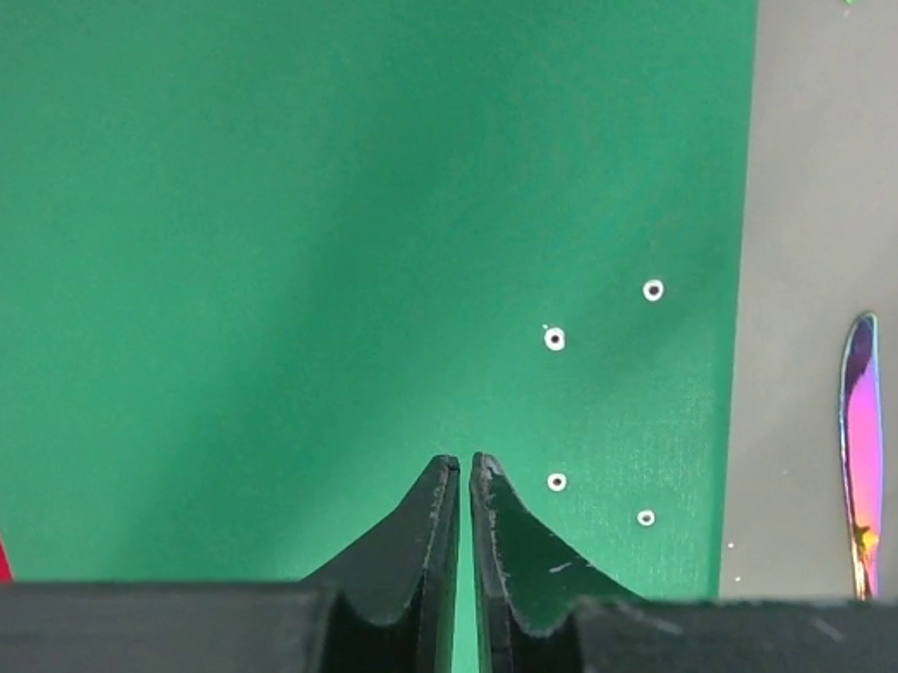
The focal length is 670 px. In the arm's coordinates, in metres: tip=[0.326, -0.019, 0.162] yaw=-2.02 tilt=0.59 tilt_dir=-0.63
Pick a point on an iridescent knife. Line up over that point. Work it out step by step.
Iridescent knife: pixel (859, 394)
Going straight down, the gripper lands at: (437, 368)
Offset right in the image ≈ 0.202 m
Offset up in the image ≈ -0.036 m
Image right, in the arm's axes = (cos(yaw), sin(yaw)) = (cos(-2.02), sin(-2.02)) = (-0.434, -0.901)
Image up, in the arm's axes = (-sin(yaw), cos(yaw)) = (0.901, -0.434)
Move = offset right · image right + offset up · image up = 0.202 · (-0.434, -0.901) + (-0.036) · (0.901, -0.434) = (-0.120, -0.166) m
New position = tip + move = (0.326, -0.019) + (-0.120, -0.166) = (0.206, -0.185) m
Length of the move = √((-0.120)² + (-0.166)²) = 0.205 m
Lined up before the move (within 0.02 m)? 0.205 ≥ 0.02, so no
